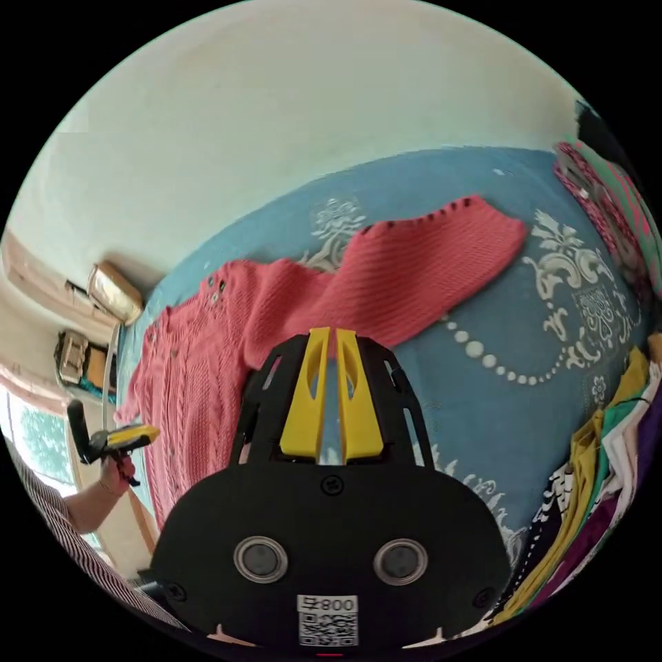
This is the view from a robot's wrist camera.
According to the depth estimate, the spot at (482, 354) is 19.6 cm from the camera.
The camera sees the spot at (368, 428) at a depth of 6.6 cm.
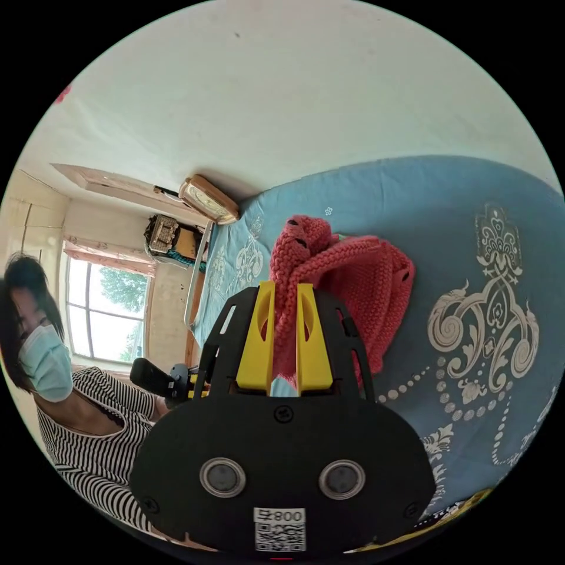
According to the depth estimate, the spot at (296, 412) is 4.5 cm from the camera.
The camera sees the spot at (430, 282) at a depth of 22.7 cm.
